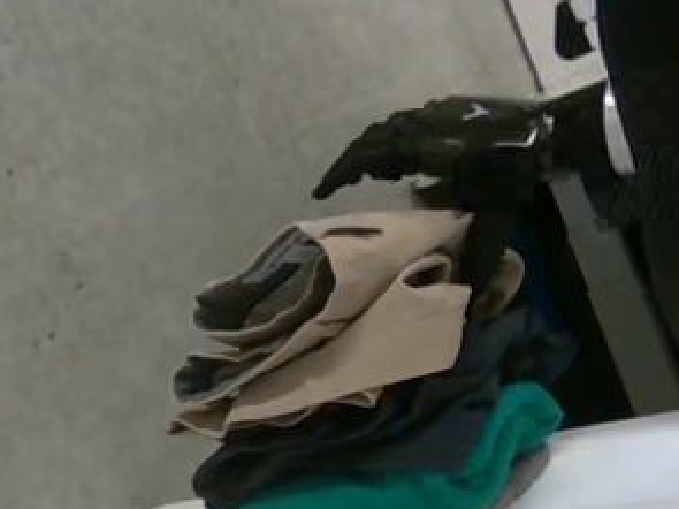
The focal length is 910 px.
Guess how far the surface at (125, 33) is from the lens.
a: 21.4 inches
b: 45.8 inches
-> b
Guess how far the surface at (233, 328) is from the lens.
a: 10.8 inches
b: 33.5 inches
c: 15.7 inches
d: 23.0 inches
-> d
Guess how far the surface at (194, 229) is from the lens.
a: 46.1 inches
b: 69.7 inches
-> a
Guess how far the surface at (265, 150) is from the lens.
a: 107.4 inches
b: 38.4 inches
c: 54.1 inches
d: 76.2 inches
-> c
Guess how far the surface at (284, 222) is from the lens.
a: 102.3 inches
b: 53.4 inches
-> b
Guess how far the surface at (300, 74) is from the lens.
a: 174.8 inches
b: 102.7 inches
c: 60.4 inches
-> c
